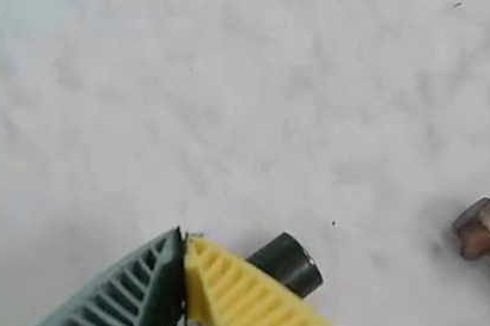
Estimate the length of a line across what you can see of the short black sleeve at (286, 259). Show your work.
Real size ≈ 1.9 cm
Opposite edges: (264, 245), (320, 283)
Apparent size = √((320 - 264)² + (283 - 245)²) = 68 px
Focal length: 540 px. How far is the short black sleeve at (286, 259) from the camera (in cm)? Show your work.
Depth = focal length · real size / apparent size = 540 · 1.9 / 68 = 15.1 cm
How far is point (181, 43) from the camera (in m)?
0.188
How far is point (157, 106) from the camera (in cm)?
18.1
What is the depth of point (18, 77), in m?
0.189
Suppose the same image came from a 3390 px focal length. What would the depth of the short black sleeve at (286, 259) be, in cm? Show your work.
Depth = focal length · real size / apparent size = 3390 · 1.9 / 68 = 94.7 cm
